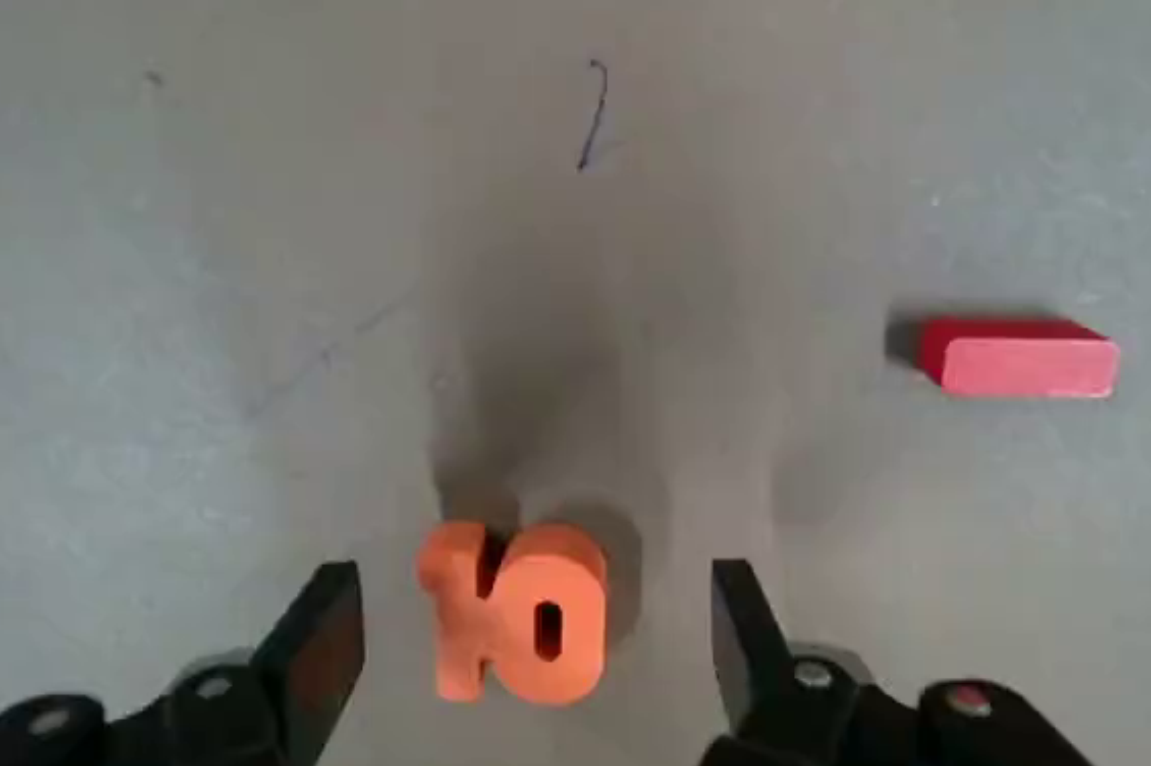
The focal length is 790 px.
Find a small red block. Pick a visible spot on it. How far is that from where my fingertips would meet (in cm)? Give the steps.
Where the fingertips would meet: pixel (541, 583), depth ≈ 15.6 cm
Small red block: pixel (978, 359), depth ≈ 14.6 cm
Ahead = object depth − fingertip depth = 14.6 − 15.6 = -1.0 cm
Right of the fingertips ≈ 8.2 cm
Down from the fingertips ≈ -4.5 cm
Total distance = √(ahead² + right² + down²) = √((-1.0)² + 8.2² + (-4.5)²) = 9.4 cm
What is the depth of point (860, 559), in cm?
17.0
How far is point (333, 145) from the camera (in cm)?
15.4
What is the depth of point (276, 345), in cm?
16.5
